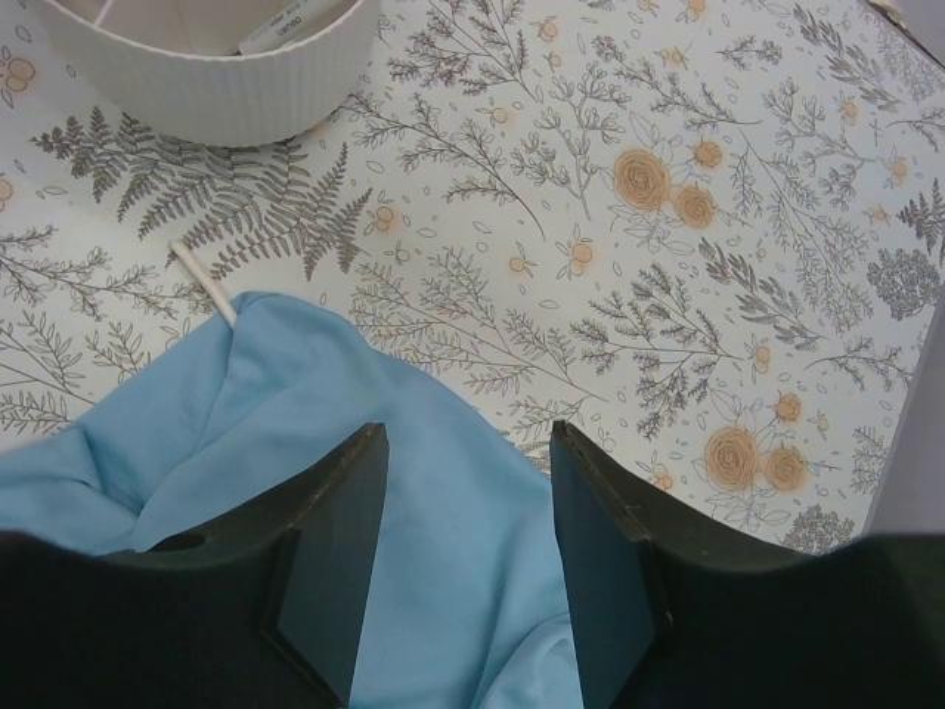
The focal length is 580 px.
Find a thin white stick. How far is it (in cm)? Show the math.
Pixel: (179, 247)
Edge pixels: (174, 240), (236, 319)
Apparent span = √((236 − 174)² + (319 − 240)²) = 100 px
Real span ≈ 4.9 cm
Distance = focal length × real span ÷ apparent span = 580 × 4.9 ÷ 100 = 28.4 cm
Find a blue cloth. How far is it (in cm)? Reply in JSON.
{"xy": [241, 406], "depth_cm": 27.2}
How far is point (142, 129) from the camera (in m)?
0.28
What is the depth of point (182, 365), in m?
0.27
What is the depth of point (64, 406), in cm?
26.2
